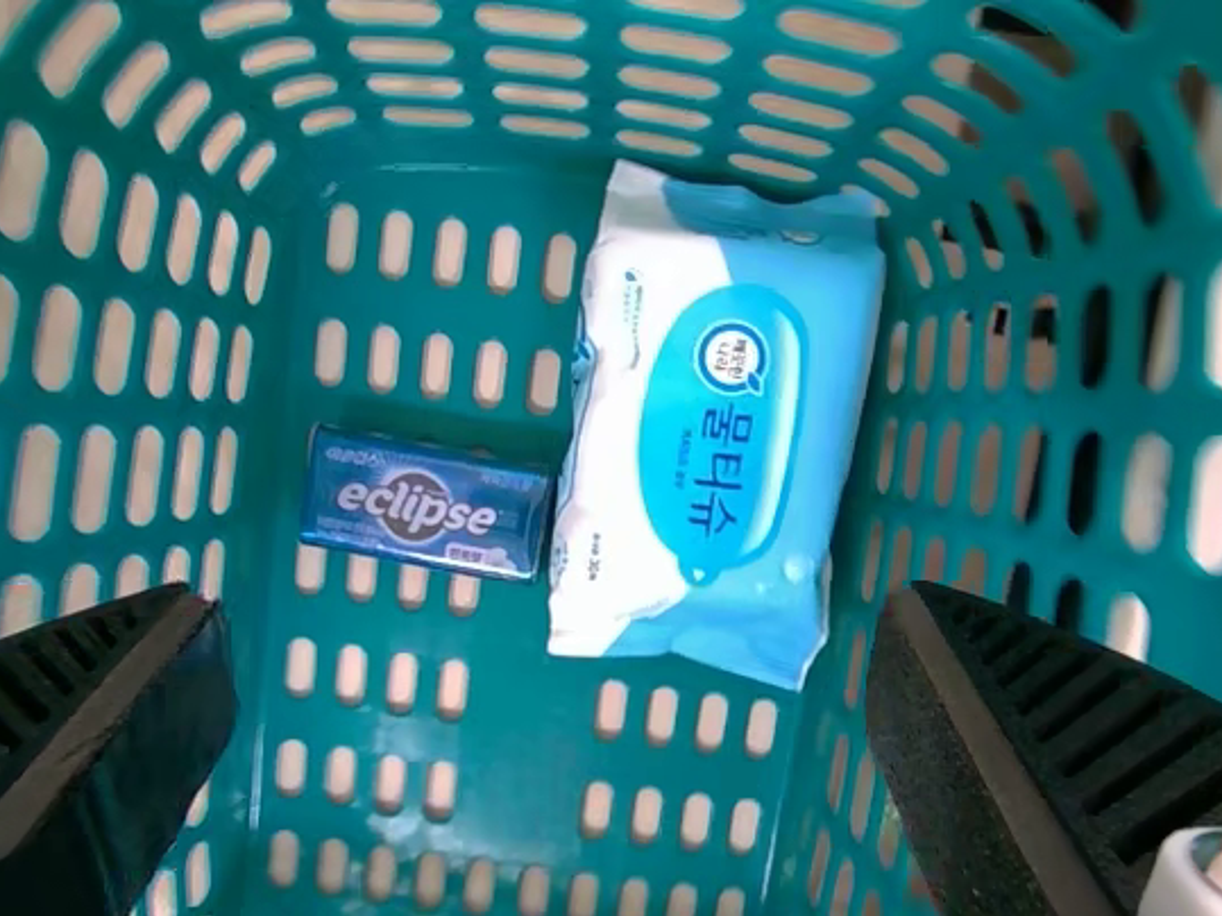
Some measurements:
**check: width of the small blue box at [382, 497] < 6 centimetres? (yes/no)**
yes

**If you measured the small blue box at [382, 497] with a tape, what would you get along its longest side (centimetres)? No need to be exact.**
about 8 centimetres

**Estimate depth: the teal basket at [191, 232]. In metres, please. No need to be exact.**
about 0.23 metres

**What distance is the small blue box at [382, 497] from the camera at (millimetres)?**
about 281 millimetres

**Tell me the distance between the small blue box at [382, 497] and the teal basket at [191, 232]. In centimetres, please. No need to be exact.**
about 9 centimetres

